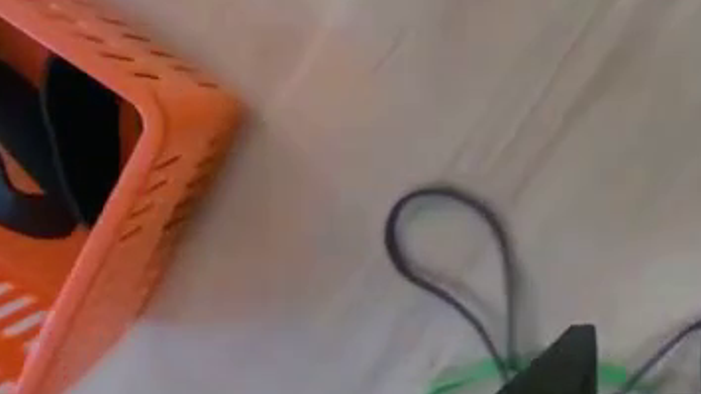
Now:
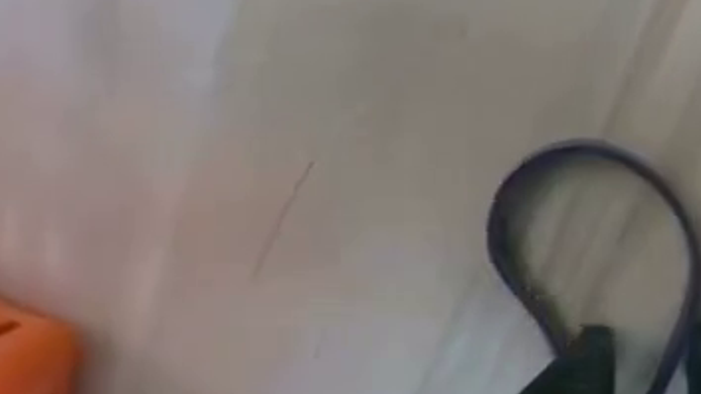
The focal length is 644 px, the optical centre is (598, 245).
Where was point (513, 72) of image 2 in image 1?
[535, 2]
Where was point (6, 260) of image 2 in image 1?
[222, 54]
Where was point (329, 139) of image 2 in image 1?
[427, 19]
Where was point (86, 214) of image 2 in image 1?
[277, 35]
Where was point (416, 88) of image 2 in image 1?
[481, 0]
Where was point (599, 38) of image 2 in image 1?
out of view
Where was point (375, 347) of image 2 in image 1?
[420, 149]
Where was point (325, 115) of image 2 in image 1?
[428, 5]
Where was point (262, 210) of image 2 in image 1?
[378, 52]
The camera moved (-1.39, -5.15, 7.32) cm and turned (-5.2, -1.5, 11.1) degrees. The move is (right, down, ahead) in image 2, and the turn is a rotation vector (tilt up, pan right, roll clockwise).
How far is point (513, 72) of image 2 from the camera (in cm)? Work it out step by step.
Match in image 1: (535, 2)
Lens distortion: small
Without the rotation = (535, 2) rotated by (5.2, 1.5, -11.1) degrees = (497, -50)
Shift in y = -50 - 72 = -122 px
Pixels from centre = -50 - 245 = -295 px
Depth = (focal length · move down - pixels from centre · move ahead) / shift = (644 · (-5.15) - (-295) · 7.32) / (-122) = (-3316.6 - (-2159.4)) / (-122) = -1157.2 / (-122) = 9.5 cm
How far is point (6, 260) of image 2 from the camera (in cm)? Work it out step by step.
Match in image 1: (222, 54)
Lens distortion: too large to triangulate
Estimated depth ≈ 10.4 cm
